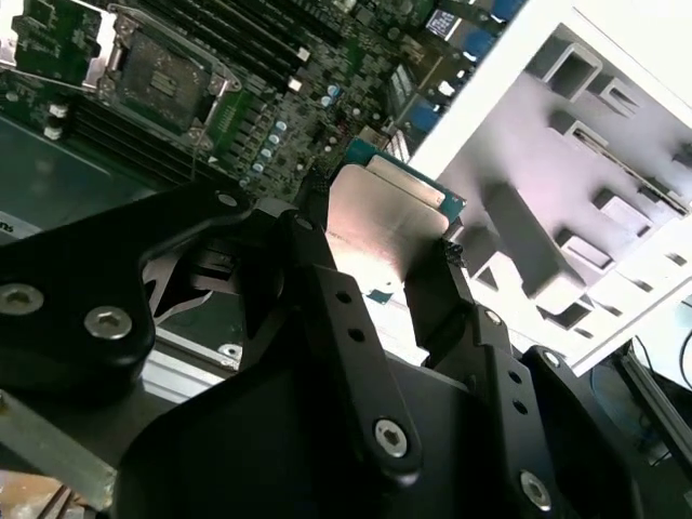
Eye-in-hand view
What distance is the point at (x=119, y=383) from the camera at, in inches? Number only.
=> 2.4
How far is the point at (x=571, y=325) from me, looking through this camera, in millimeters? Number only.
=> 419
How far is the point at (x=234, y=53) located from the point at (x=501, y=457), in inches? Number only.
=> 12.7
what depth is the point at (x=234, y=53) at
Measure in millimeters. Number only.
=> 313
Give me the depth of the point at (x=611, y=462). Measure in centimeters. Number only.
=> 8.4
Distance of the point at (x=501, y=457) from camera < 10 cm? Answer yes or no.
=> yes
